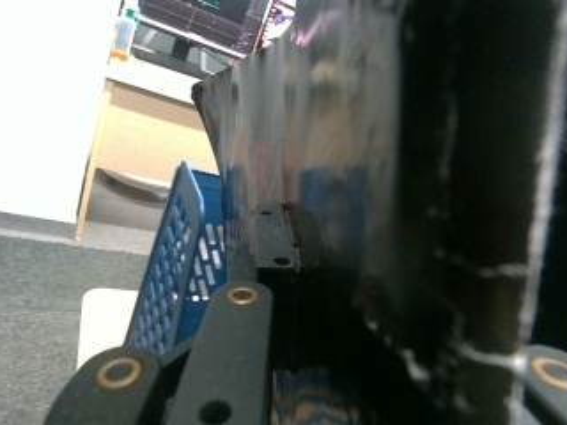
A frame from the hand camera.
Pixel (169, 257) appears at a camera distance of 282 mm.
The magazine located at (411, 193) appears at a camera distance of 51 mm.
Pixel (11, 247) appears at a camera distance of 1414 mm.
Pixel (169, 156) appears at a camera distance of 1583 mm.
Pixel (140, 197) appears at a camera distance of 2137 mm.
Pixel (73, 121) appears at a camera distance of 1379 mm.
